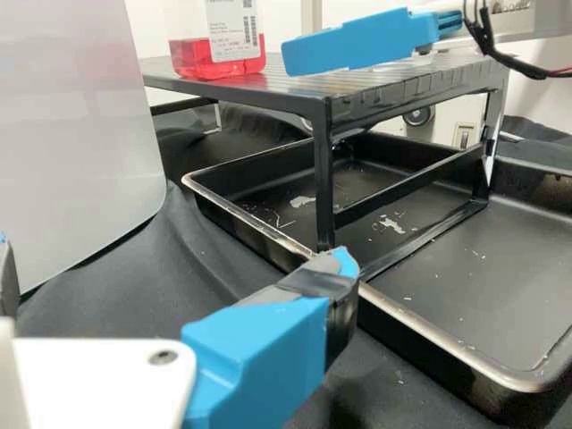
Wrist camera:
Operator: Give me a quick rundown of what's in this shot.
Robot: A black slatted rack stands in a worn black metal tray on dark cloth, with a container of red liquid on top, blue gripper parts around it and a grey panel at left.
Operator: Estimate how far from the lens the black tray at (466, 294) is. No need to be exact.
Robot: Close to 31 centimeters.
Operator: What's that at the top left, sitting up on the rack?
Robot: It's a clear container with red liquid in it and a white printed label.
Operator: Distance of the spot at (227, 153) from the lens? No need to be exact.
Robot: It's 69 centimeters away.
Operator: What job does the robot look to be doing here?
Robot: Handling a labelled container of red liquid
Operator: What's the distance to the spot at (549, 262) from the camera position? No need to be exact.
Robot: 34 centimeters.
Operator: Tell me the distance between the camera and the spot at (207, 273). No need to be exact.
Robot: The spot at (207, 273) sits about 33 centimeters away.
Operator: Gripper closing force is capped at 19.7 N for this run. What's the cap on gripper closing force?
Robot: 19.7 N
